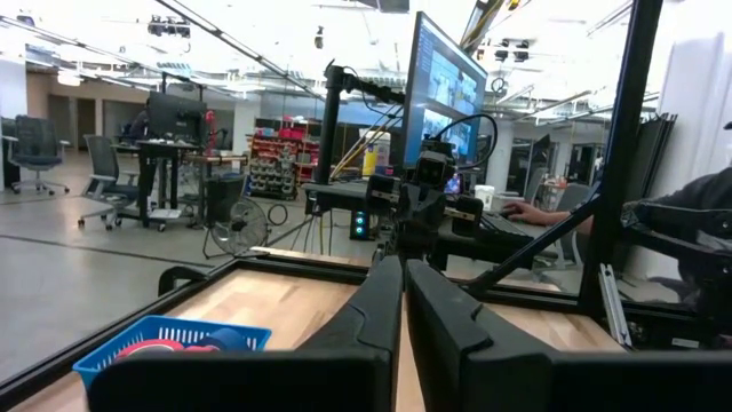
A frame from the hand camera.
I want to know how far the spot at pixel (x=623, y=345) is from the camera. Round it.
57 cm, roughly.
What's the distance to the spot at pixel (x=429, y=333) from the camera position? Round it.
Looks like 8 cm.
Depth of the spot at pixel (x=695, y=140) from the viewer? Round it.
Depth: 255 cm.
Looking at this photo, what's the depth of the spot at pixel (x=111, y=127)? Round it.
438 cm or so.
